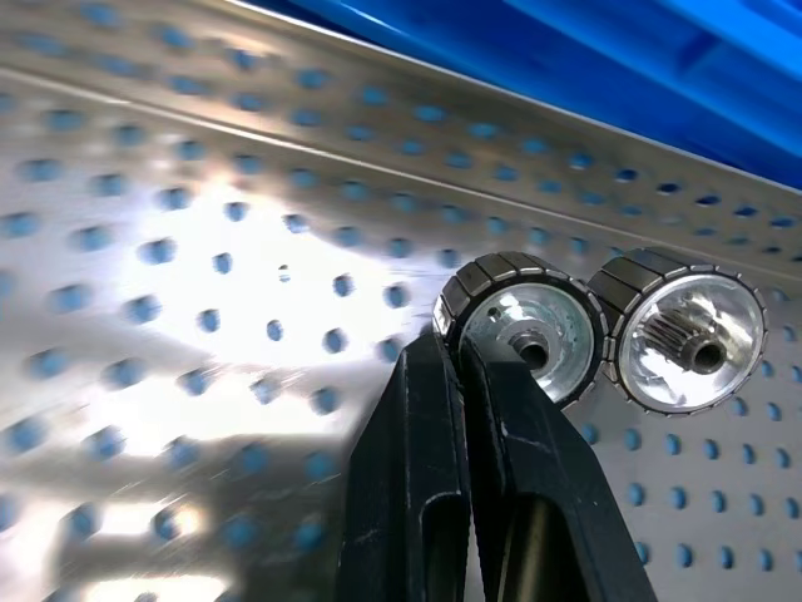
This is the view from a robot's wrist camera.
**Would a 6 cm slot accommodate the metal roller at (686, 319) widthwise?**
yes

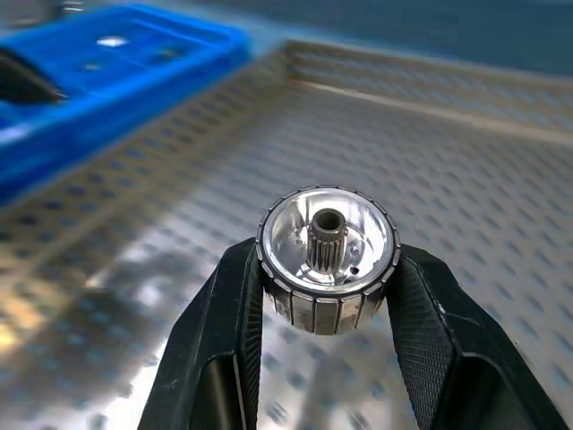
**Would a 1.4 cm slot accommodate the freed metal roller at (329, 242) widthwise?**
no

